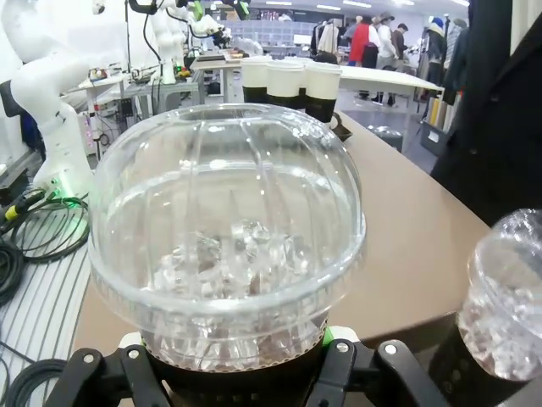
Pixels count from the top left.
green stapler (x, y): Not visible.
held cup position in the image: (228, 246)
